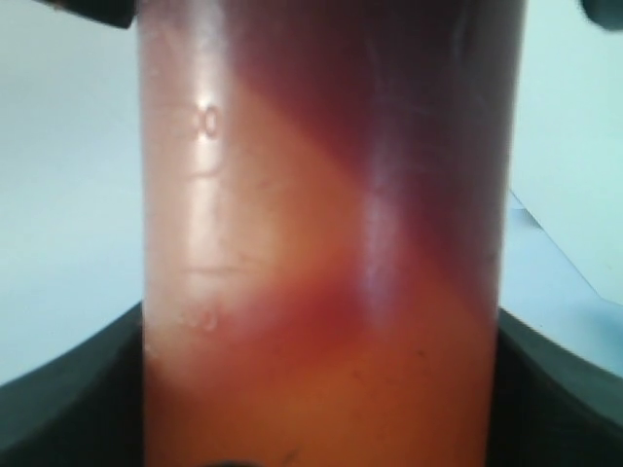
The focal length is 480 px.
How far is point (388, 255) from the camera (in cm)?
7.6
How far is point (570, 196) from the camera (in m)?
0.509
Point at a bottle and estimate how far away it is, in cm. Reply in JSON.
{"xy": [321, 243], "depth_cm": 7.5}
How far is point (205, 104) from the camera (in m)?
0.074
